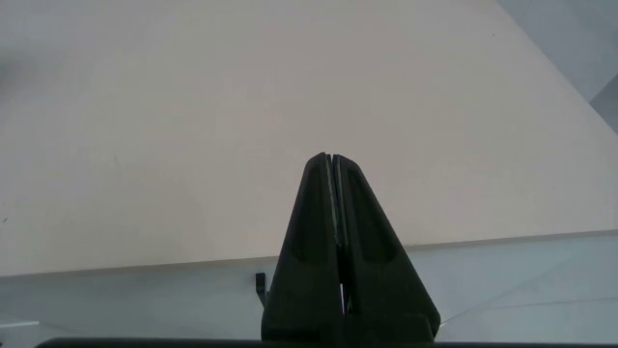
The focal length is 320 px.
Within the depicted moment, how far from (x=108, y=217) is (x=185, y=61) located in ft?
0.838

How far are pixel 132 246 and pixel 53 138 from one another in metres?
0.189

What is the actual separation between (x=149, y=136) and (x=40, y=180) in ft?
0.391

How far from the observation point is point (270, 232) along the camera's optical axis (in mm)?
314

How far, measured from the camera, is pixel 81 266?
11.55 inches

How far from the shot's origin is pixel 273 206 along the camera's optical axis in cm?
33.1

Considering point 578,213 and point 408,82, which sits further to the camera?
point 408,82

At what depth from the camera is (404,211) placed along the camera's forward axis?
1.073ft

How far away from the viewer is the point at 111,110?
403 mm

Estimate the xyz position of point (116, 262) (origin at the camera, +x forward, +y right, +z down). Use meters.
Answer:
(0.296, -0.179, 0.083)

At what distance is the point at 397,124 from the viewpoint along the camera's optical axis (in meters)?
0.397

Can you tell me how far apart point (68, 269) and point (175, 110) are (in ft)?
0.691

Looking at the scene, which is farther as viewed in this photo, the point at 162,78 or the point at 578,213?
the point at 162,78

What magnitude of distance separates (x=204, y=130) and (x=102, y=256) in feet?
0.569

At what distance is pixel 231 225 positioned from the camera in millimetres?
318

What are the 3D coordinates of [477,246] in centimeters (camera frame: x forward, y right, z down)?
(31.4, 16.9, 7.1)

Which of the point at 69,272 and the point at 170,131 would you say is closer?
the point at 69,272

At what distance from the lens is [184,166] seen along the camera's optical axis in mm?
357

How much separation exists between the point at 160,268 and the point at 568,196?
1.396ft

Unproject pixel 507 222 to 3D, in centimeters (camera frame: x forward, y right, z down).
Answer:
(32.1, 20.4, 4.9)

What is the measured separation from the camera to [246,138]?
38.2 centimetres
